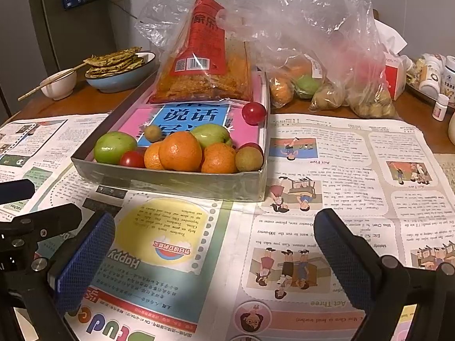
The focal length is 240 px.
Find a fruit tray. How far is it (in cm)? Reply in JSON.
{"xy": [134, 113], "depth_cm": 39.4}
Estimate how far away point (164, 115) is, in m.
0.378
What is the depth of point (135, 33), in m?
1.338
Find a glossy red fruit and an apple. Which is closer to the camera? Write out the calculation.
Glossy red fruit: at (254, 112), depth ≈ 31.5 cm
Apple: at (110, 147), depth ≈ 25.8 cm
Depths: 25.8 < 31.5
Answer: apple
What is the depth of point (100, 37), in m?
1.189
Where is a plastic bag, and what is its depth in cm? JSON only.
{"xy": [206, 64], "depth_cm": 36.9}
